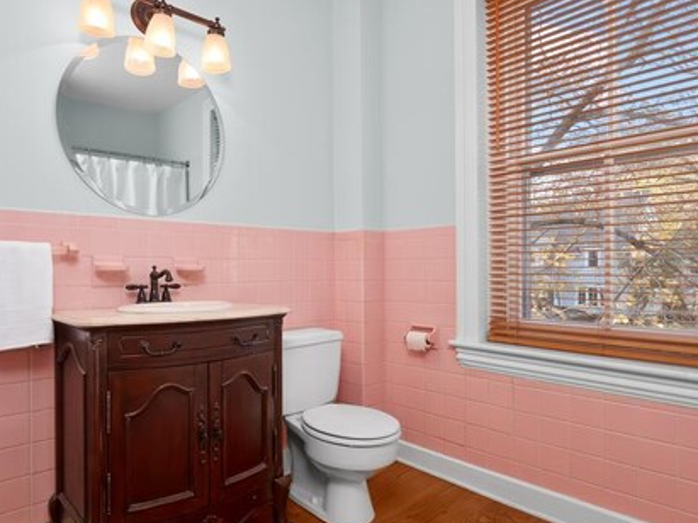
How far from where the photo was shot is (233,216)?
7.03ft

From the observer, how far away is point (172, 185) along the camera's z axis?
1916 mm

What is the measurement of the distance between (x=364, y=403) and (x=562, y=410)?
896 millimetres

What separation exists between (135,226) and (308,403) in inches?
41.6

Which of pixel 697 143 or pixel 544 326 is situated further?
pixel 544 326

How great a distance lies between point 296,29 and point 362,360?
169 cm

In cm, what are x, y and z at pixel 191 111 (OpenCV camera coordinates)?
(-67, -62, 200)

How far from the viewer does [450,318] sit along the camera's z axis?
2363 mm

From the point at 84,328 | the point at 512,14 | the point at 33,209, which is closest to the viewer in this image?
the point at 84,328

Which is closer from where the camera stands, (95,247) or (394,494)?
(95,247)

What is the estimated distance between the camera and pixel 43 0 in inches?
63.7

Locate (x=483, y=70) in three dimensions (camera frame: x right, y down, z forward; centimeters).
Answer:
(58, -85, 234)

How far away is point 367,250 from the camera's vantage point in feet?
8.33

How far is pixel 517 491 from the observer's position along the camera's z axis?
2.11 m

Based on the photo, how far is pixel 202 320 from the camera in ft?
4.80

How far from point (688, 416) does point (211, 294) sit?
1788 mm

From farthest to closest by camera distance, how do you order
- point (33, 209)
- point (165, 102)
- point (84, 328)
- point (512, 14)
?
point (512, 14) → point (165, 102) → point (33, 209) → point (84, 328)

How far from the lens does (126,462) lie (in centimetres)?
132

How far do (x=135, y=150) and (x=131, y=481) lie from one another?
1.21 metres

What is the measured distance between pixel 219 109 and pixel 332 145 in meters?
0.72

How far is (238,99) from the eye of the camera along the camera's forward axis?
2195 mm

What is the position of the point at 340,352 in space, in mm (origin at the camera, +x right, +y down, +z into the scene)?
(-52, 450, 2356)

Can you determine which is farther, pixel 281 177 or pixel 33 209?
pixel 281 177
